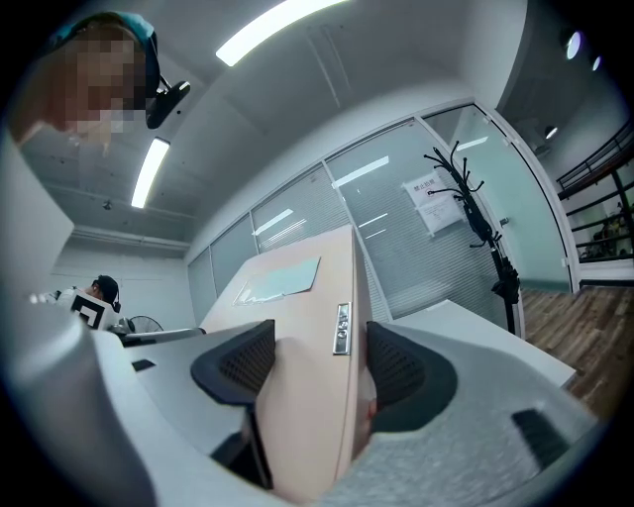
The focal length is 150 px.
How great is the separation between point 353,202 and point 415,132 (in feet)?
3.09

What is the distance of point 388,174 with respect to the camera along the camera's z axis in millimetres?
1117

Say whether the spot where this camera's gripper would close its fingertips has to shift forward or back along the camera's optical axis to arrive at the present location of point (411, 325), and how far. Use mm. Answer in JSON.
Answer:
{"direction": "forward", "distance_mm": 650}

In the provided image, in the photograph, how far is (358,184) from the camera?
4.016 feet

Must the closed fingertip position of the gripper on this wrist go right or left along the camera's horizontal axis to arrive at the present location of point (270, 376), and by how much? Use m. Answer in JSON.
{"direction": "left", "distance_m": 0.024}

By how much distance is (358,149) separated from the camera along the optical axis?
4.125 ft

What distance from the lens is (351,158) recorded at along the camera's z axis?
50.30 inches

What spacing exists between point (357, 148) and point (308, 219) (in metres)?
0.85

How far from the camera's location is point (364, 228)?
46.04 inches

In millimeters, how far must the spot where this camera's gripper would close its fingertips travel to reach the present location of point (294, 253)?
75

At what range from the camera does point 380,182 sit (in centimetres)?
114.1

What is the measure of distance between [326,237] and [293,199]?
144.5cm

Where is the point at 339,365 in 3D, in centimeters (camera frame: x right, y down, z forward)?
(1.2, 6.8, 7.1)

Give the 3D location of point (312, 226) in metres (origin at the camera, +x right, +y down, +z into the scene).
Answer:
(-0.054, -0.195, 1.367)

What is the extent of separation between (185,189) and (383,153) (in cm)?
325.2

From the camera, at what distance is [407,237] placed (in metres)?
1.02

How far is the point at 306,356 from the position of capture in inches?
3.25

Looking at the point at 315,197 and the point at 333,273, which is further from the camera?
the point at 315,197

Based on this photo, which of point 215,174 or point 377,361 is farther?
point 215,174

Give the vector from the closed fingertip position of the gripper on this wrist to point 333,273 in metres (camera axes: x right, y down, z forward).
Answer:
(0.019, -0.031, 0.013)

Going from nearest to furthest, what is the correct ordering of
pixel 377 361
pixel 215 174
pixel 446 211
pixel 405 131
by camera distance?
pixel 377 361, pixel 446 211, pixel 405 131, pixel 215 174

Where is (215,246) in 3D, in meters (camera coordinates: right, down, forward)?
(-1.584, -0.017, 2.016)

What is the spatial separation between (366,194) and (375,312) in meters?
0.96

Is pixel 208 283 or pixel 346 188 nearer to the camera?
pixel 346 188

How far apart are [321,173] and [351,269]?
1483 millimetres

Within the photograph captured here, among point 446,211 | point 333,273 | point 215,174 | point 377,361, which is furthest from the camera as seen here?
point 215,174

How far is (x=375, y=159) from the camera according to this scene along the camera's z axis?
1175mm
